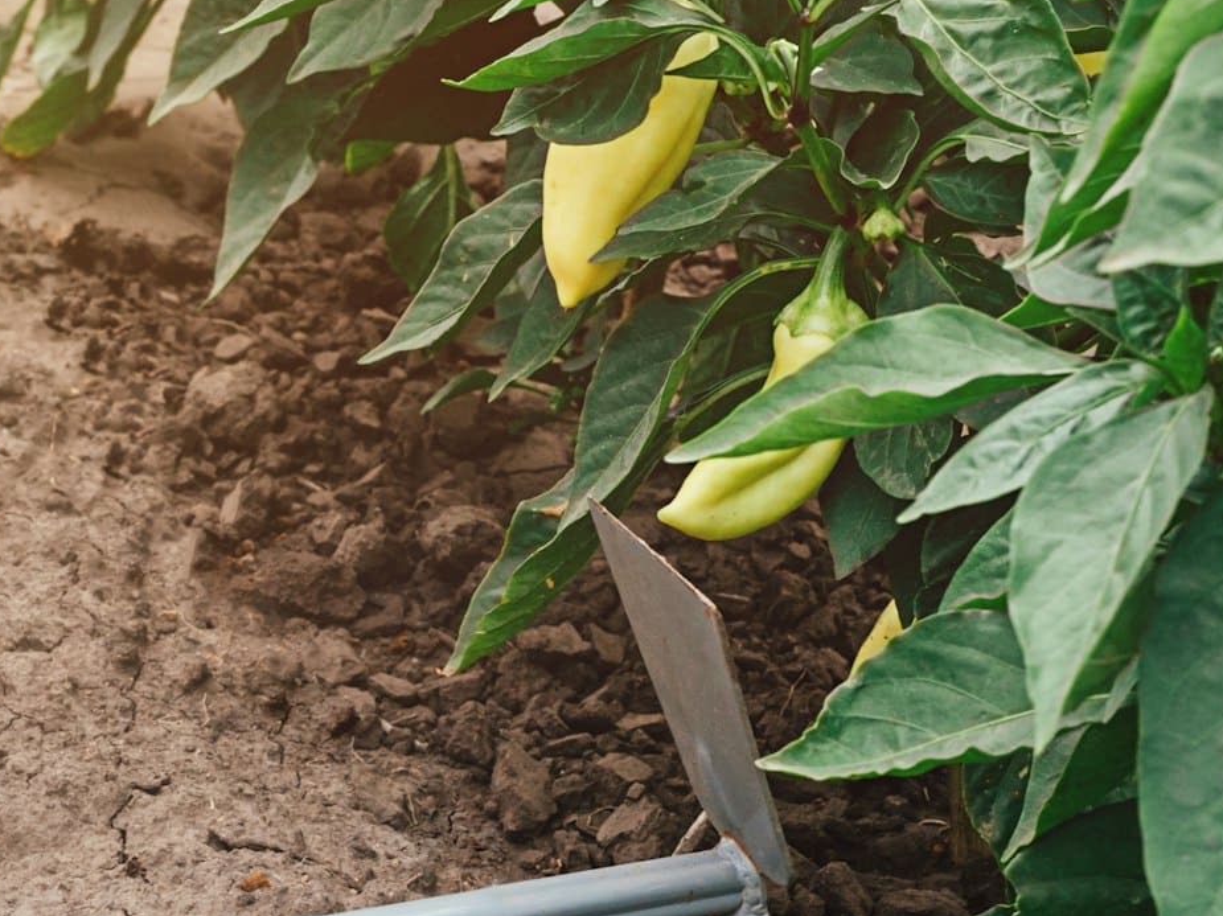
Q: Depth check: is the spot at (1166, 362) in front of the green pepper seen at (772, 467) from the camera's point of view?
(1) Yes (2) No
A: (1) Yes
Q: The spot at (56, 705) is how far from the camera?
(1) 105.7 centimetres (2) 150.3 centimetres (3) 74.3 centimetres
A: (1) 105.7 centimetres
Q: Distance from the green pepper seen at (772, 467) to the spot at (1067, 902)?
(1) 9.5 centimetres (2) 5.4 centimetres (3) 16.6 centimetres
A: (3) 16.6 centimetres
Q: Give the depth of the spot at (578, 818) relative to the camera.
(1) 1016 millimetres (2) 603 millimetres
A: (1) 1016 millimetres
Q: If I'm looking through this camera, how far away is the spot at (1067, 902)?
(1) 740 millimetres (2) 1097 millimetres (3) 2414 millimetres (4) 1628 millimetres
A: (1) 740 millimetres
